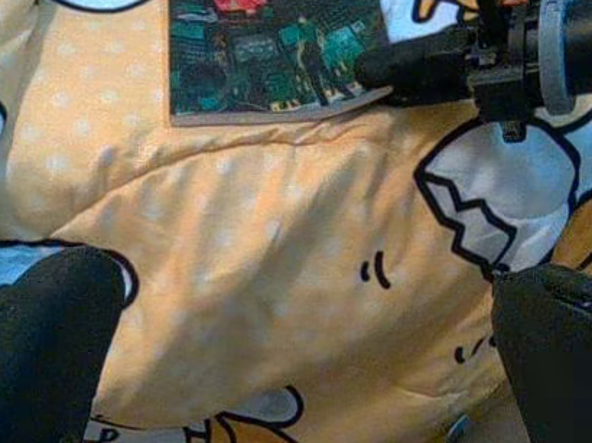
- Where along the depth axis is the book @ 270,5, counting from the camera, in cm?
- About 40.4 cm
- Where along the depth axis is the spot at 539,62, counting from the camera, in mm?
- About 291 mm
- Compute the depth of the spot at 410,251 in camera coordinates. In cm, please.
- About 38.1 cm
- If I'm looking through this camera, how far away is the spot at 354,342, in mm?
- About 407 mm
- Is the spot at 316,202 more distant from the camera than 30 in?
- Nope
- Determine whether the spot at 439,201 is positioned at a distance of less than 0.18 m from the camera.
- Nope
